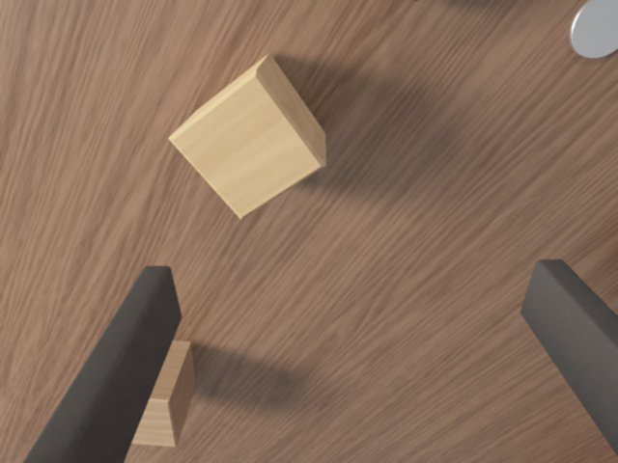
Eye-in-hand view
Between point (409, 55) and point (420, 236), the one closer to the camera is point (409, 55).
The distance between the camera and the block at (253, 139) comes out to 12.6 cm.
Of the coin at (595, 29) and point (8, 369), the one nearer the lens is the coin at (595, 29).
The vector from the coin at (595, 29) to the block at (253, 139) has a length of 12.2 cm.
